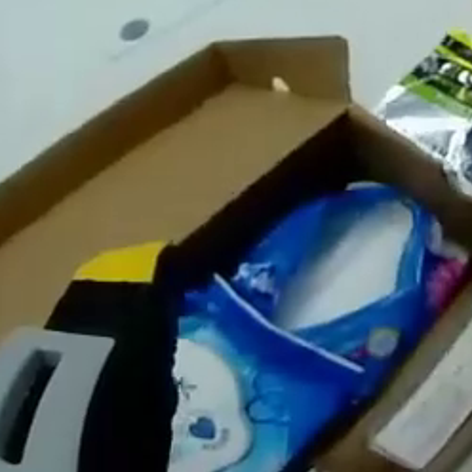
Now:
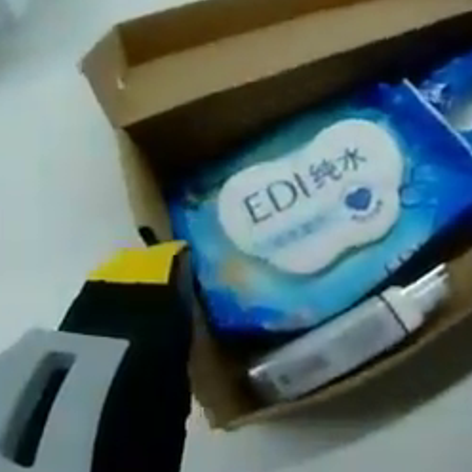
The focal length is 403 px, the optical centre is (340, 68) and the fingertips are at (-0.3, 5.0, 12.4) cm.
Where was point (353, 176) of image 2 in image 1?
[188, 406]
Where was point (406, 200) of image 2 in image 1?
[256, 416]
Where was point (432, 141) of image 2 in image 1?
[268, 350]
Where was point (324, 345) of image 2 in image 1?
out of view
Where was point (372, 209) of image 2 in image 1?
[220, 437]
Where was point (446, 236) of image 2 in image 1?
[312, 445]
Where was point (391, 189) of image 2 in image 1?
[233, 414]
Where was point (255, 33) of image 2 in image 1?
[87, 188]
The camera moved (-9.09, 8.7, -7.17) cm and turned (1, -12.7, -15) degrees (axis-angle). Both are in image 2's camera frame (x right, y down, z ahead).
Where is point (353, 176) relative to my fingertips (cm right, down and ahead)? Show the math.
In image 1: (188, 406)
Lens distortion: too large to triangulate
Depth by eye ≈ 22.1 cm
Right of the camera = (x - centre x) × depth / focal length = (353 - 340) × 22.1 / 403 = 0.7 cm
Down from the camera = (y - centre y) × depth / focal length = (176 - 68) × 22.1 / 403 = 5.9 cm
From the fingertips = (right, down, depth) - fingertips = (0.7, 5.9, 22.1) - (-0.3, 5.0, 12.4) = (1.0, 0.9, 9.7) cm
Would the fingertips close on that exact spot? no
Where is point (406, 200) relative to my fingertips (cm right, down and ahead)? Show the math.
In image 1: (256, 416)
Lens distortion: too large to triangulate
Depth by eye ≈ 21.5 cm
Right of the camera ≈ 3.7 cm
Down from the camera ≈ 7.4 cm
From the fingertips = (right, down, depth) - fingertips = (3.7, 7.4, 21.5) - (-0.3, 5.0, 12.4) = (4.0, 2.4, 9.1) cm
Would the fingertips close on that exact spot? no
